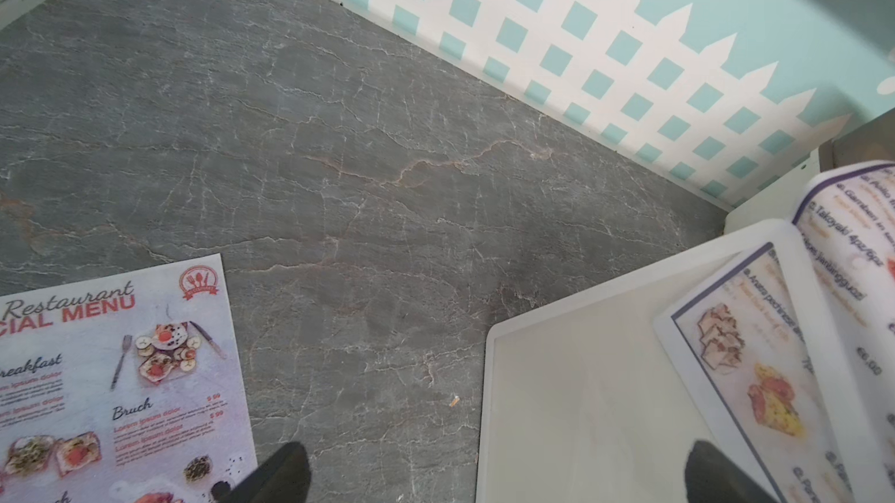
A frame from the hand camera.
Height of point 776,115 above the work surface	11.1 centimetres
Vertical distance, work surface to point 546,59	3.3 centimetres
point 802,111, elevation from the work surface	12.9 centimetres
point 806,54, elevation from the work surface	17.4 centimetres
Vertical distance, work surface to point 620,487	10.7 centimetres
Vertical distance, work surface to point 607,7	11.2 centimetres
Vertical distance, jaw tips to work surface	19.5 centimetres
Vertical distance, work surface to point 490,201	0.0 centimetres
